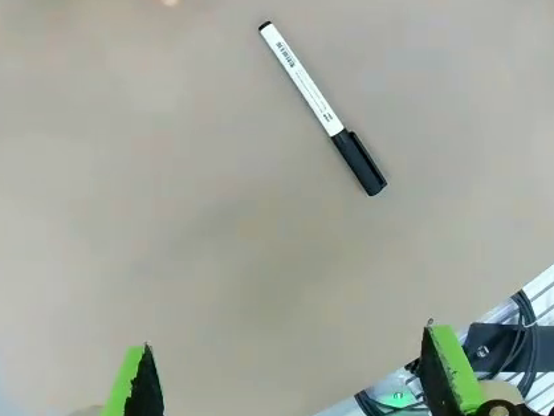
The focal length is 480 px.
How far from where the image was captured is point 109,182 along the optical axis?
13.40 inches

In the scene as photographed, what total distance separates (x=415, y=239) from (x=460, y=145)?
0.248 feet

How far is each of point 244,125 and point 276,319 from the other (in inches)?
5.92

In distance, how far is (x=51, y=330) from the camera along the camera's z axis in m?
0.38

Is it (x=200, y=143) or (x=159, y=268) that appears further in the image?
(x=159, y=268)

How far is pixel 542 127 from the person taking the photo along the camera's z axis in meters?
0.31

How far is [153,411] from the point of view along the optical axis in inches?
4.83

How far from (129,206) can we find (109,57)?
11.0cm

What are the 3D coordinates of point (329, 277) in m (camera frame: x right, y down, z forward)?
(0.039, 0.052, 0.353)

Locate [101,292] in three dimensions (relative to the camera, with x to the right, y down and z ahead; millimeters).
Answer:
(-141, 68, 366)

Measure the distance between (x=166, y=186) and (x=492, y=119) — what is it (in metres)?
0.24

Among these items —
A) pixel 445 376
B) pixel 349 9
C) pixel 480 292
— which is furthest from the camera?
pixel 480 292

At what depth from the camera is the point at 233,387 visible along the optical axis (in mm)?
385

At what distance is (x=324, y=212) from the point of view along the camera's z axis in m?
0.34

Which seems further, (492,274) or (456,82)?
(492,274)

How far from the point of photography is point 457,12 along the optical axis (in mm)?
296

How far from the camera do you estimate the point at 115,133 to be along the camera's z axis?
1.082 feet

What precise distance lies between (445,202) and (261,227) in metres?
0.14

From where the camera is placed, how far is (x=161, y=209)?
344 mm

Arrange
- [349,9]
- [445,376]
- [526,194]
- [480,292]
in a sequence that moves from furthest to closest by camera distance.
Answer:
[480,292] → [526,194] → [349,9] → [445,376]

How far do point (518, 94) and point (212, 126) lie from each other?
22.1cm

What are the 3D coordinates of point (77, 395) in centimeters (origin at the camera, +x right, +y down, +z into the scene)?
(-18.4, 17.6, 39.8)

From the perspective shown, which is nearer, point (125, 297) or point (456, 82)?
point (456, 82)
